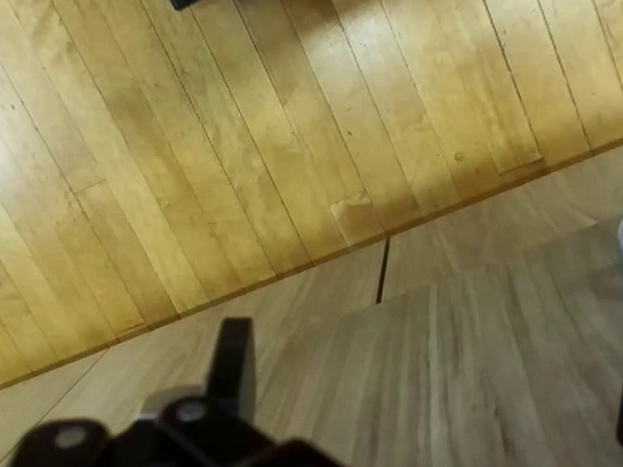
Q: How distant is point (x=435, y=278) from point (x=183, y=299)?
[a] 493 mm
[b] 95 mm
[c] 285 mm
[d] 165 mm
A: [a] 493 mm
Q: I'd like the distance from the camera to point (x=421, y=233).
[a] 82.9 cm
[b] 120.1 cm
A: [a] 82.9 cm
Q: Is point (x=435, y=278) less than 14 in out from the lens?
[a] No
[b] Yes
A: [a] No
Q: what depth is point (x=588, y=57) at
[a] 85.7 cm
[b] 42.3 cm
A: [a] 85.7 cm
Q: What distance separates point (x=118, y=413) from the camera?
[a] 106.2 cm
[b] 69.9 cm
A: [b] 69.9 cm
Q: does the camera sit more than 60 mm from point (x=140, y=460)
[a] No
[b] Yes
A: [b] Yes
